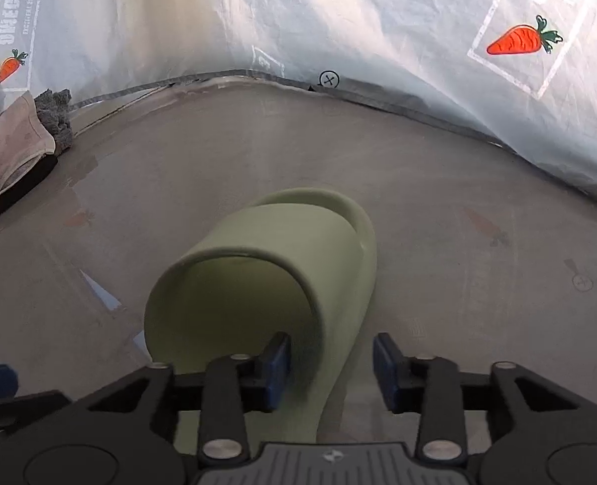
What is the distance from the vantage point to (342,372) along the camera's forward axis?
0.195 m

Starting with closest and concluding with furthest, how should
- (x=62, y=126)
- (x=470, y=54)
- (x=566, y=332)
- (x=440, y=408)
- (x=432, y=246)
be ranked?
(x=440, y=408)
(x=566, y=332)
(x=432, y=246)
(x=470, y=54)
(x=62, y=126)

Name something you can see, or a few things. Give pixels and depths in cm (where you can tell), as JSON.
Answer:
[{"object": "green slide", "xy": [282, 259]}, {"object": "grey floor", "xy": [482, 200], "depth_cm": 28.3}]

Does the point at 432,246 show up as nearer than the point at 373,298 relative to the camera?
No

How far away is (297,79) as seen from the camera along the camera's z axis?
1.644ft

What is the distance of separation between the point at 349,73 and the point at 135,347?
15.44 inches

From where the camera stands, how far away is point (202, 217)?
1.038ft

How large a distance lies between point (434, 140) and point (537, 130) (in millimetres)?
109

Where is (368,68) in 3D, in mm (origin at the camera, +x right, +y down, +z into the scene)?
(80, -209, 408)

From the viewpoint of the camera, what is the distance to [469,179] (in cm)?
30.6

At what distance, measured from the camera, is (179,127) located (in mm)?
478

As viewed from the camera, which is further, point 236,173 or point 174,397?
point 236,173

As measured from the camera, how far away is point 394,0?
32.1cm

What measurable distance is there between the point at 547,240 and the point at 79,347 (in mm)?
360

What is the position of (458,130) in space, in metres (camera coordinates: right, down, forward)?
(0.169, -0.122, 0.361)

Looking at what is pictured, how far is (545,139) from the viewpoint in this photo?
0.289 metres

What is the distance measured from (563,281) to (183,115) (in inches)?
20.13

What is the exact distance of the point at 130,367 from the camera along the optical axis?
0.699ft
